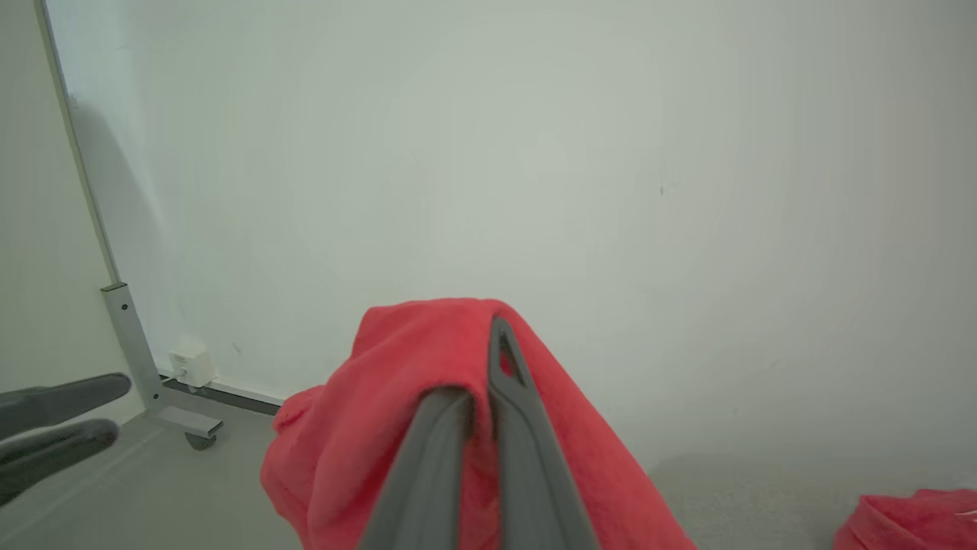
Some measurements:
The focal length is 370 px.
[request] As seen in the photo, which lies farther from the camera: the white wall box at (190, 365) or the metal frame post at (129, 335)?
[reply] The white wall box, by depth.
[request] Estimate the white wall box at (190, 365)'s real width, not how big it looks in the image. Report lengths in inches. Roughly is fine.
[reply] Looks like 4in.
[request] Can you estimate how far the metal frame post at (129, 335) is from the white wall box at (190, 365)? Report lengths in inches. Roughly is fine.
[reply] I'd say 7in.
